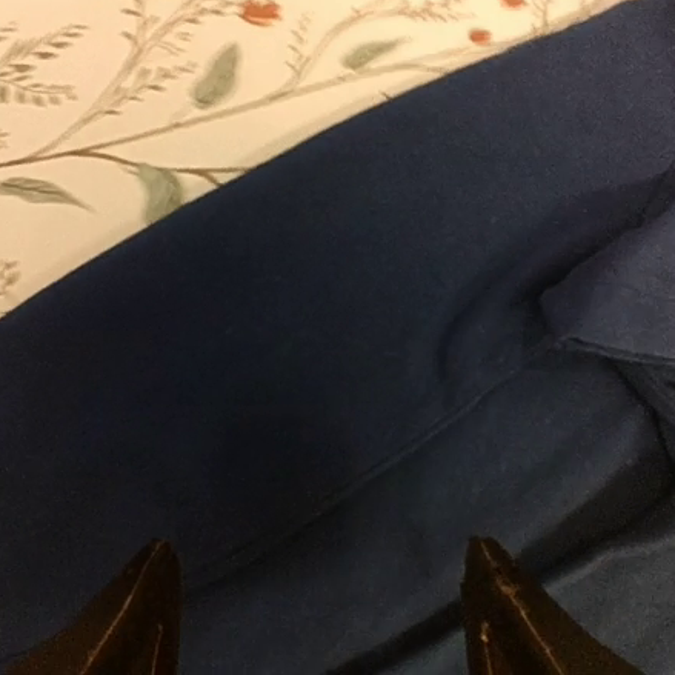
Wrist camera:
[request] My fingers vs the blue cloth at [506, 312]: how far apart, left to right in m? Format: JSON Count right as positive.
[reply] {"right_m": 0.056}
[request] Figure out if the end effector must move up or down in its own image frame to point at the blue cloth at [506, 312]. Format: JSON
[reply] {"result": "up"}
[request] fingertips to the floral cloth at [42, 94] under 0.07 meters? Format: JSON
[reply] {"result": false}
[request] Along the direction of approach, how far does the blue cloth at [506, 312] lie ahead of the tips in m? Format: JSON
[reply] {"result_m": 0.073}
